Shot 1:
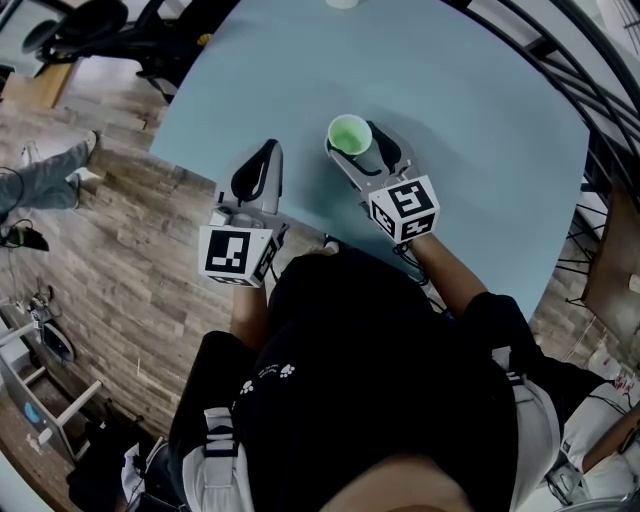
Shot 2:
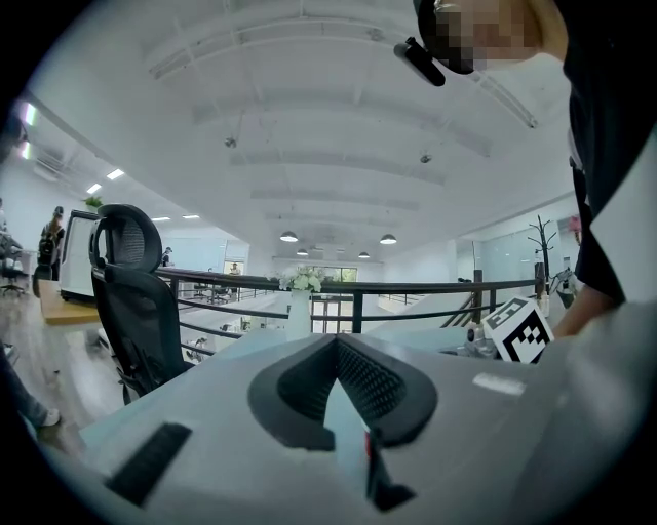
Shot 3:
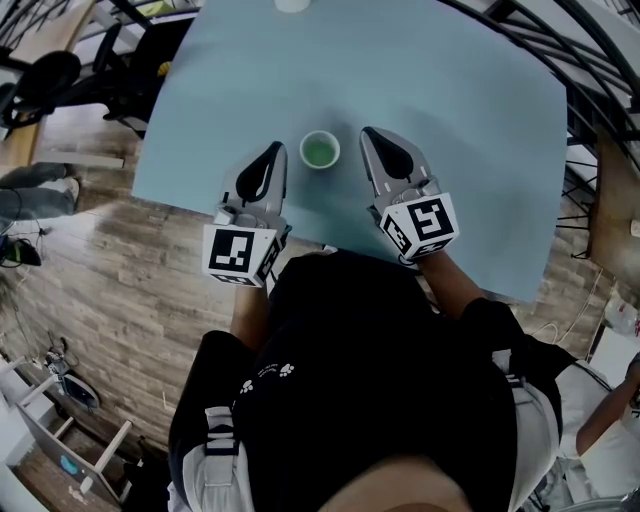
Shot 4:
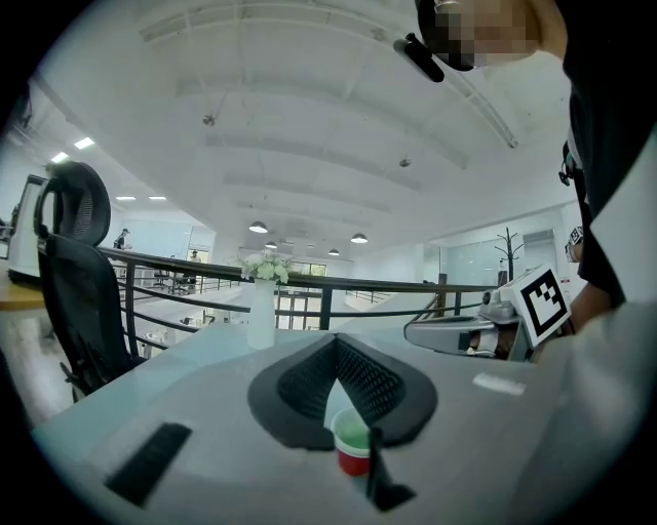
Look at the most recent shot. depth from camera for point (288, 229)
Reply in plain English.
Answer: 603 cm from the camera.
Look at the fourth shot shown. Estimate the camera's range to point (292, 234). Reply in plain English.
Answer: Depth: 623 cm.
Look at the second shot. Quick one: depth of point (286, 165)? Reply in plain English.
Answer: That's 331 cm.
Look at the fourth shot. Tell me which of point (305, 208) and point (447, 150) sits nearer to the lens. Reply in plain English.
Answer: Point (447, 150) is in front.
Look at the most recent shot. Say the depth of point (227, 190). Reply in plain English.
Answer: It's 405 cm away.
